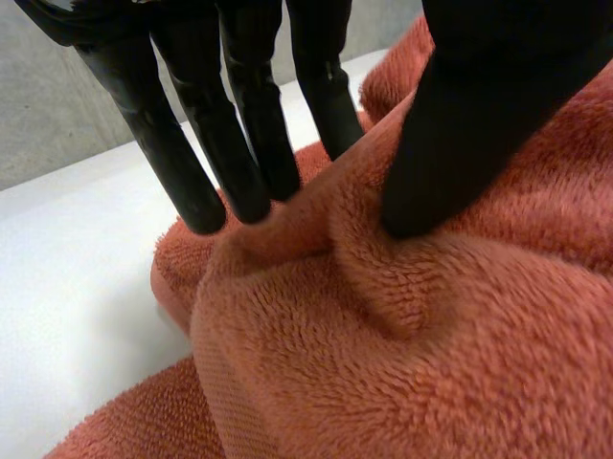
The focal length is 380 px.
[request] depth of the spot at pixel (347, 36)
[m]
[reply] 0.829 meters.
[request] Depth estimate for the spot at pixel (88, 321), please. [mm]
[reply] I'd estimate 267 millimeters.
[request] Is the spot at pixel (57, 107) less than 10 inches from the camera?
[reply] no
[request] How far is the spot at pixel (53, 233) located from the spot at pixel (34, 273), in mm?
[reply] Somewhere around 62 millimeters.
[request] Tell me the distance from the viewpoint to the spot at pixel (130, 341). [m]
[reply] 0.251 meters.
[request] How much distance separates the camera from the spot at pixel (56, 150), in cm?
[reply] The spot at pixel (56, 150) sits about 52.9 centimeters away.
